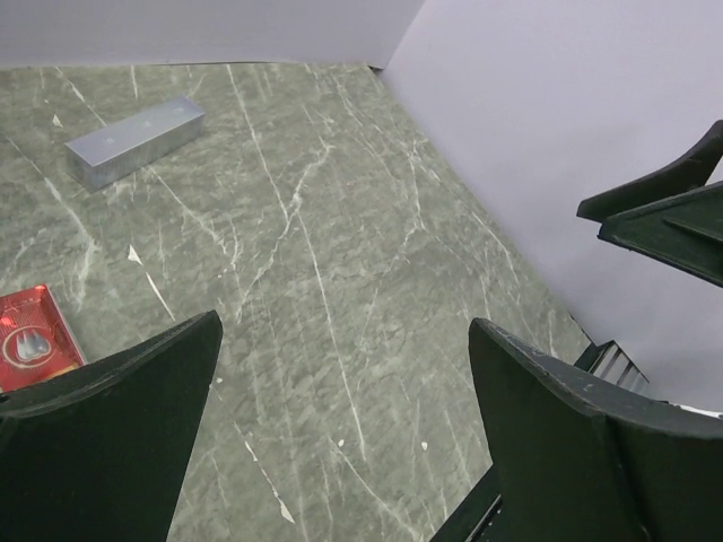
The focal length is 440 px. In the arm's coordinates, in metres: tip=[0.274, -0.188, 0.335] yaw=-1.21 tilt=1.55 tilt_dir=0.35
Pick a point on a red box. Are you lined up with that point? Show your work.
Red box: at (38, 347)
Where the gripper would land if lowered straight down: (187, 498)
Gap right in the picture: about -0.144 m
Gap up in the picture: about 0.089 m
Picture right, in the arm's axes = (cos(yaw), sin(yaw)) = (cos(-1.21), sin(-1.21)) = (0.353, -0.936)
Picture up, in the arm's axes = (-sin(yaw), cos(yaw)) = (0.936, 0.353)
Move = gap right * picture right + gap up * picture up = -0.144 * (0.353, -0.936) + 0.089 * (0.936, 0.353) = (0.032, 0.166) m
Target = tip + move = (0.274, -0.188) + (0.032, 0.166) = (0.306, -0.022) m
Length of the move = sqrt(0.032^2 + 0.166^2) = 0.169 m
Lined up (within 0.02 m)? 0.169 >= 0.02, so no
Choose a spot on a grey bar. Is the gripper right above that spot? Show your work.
Grey bar: at (109, 153)
Where the gripper would land if lowered straight down: (187, 498)
Gap right in the picture: about -0.165 m
Gap up in the picture: about 0.308 m
Picture right, in the arm's axes = (cos(yaw), sin(yaw)) = (cos(-1.21), sin(-1.21)) = (0.353, -0.936)
Picture up, in the arm's axes = (-sin(yaw), cos(yaw)) = (0.936, 0.353)
Move = gap right * picture right + gap up * picture up = -0.165 * (0.353, -0.936) + 0.308 * (0.936, 0.353) = (0.230, 0.263) m
Target = tip + move = (0.274, -0.188) + (0.230, 0.263) = (0.504, 0.075) m
Length of the move = sqrt(0.230^2 + 0.263^2) = 0.349 m
Lined up (within 0.02 m)? 0.349 >= 0.02, so no
